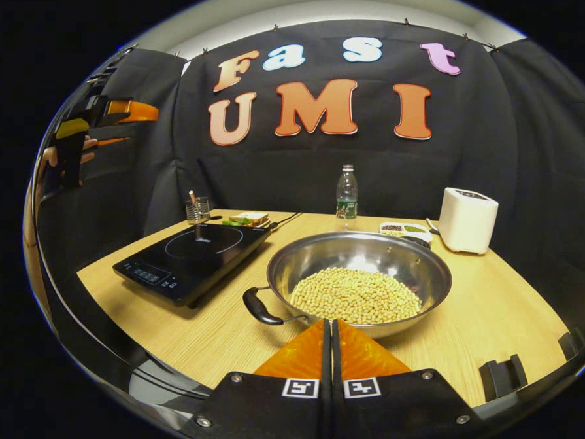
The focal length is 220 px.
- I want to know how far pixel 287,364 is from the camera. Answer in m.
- The range from the camera to pixel 287,364 is 0.082 m.
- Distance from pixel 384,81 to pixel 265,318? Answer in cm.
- As the crow flies, pixel 265,318 to pixel 384,81 is 100.4 cm.
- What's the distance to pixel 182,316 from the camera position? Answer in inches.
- In this image, the depth of pixel 182,316 is roughly 10.7 in.
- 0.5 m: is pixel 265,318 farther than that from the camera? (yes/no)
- No
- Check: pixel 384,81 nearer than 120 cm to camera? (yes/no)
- Yes
